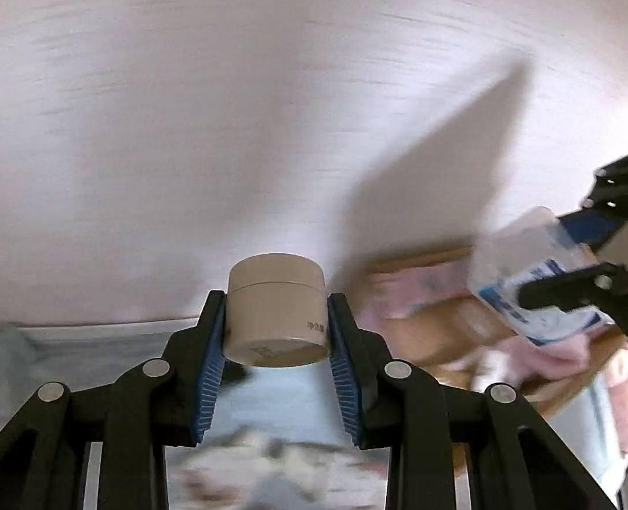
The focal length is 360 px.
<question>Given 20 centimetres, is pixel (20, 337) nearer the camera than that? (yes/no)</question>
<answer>no</answer>
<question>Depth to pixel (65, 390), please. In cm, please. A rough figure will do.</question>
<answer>approximately 7 centimetres</answer>
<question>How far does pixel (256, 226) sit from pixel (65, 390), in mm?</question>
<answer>approximately 193 millimetres</answer>
